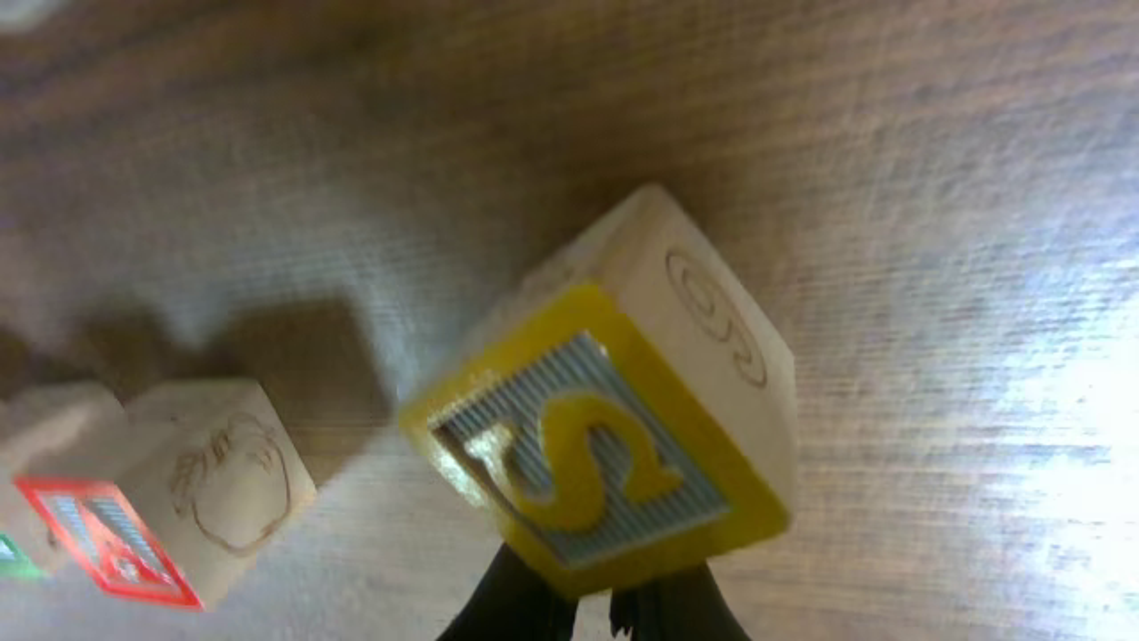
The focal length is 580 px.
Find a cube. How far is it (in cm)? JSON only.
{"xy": [57, 412], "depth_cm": 12.8}
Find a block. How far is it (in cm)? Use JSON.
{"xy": [602, 417], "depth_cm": 5.3}
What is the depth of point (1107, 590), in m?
0.080
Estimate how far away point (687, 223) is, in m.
0.069
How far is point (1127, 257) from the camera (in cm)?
6.1
